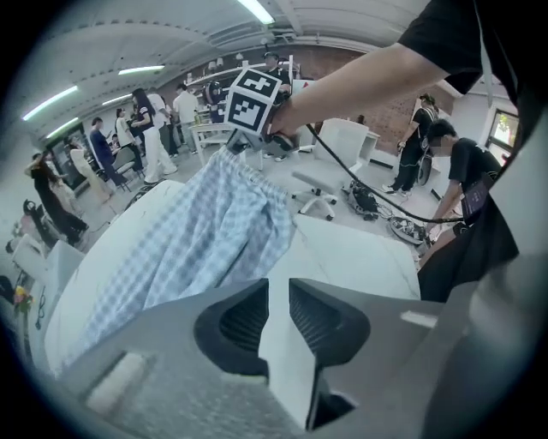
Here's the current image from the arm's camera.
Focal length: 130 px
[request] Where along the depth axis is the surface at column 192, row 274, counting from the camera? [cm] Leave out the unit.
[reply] 15.0
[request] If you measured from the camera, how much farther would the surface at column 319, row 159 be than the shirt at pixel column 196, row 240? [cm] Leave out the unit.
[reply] 107.9
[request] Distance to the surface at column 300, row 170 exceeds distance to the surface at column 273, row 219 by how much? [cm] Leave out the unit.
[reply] 85.7
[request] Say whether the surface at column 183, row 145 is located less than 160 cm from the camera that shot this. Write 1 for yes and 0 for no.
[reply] 0
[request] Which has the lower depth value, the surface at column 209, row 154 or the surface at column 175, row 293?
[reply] surface at column 175, row 293
